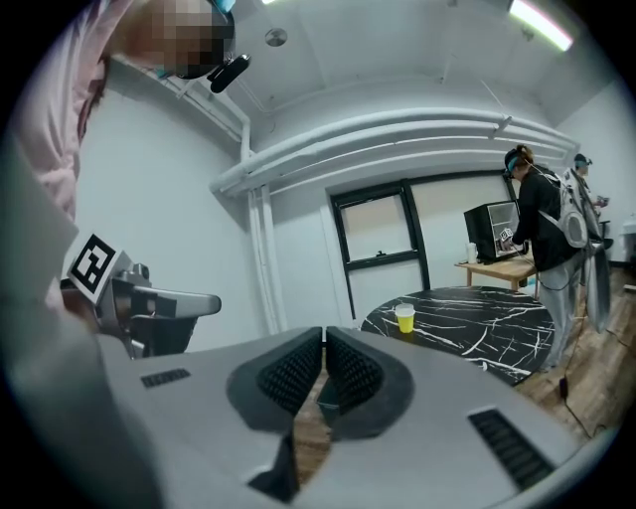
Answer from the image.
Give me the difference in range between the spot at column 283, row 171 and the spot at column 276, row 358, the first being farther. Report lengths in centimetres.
130.3
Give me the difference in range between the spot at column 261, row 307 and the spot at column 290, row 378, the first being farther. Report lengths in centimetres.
172.6
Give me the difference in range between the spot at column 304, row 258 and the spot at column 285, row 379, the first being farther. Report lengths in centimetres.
156.1
